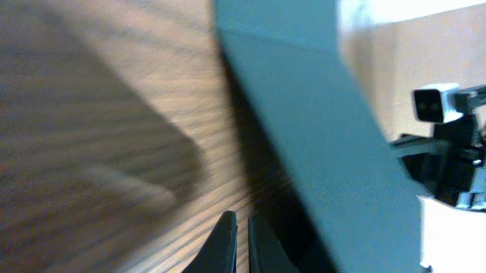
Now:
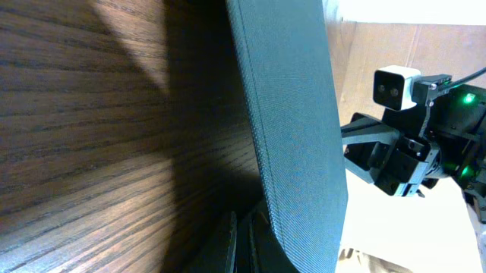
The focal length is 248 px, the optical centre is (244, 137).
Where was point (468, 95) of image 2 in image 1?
out of view
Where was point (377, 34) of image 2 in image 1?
[422, 29]
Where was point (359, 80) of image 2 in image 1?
[411, 80]
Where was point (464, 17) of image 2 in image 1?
out of view
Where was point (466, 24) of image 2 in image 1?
out of view
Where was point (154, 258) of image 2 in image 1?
out of view
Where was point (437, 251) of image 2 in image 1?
out of view
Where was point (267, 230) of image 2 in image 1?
on the gripper
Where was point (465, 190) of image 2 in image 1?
out of view
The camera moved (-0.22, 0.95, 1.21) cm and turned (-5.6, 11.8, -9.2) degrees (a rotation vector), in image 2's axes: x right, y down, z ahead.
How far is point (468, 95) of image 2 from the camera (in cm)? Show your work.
Match in image 1: out of view, so can't triangulate
Depth by eye ≈ 27.2 cm
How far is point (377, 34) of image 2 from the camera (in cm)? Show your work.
Match in image 1: (422, 29)
Lens distortion: small
With the camera's turn undone = (422, 29) rotated by (5.6, -11.8, 9.2) degrees = (374, 38)
Disparity in y = 38 - 34 = 4 px, too small to triangulate
Depth by eye ≈ 77.9 cm
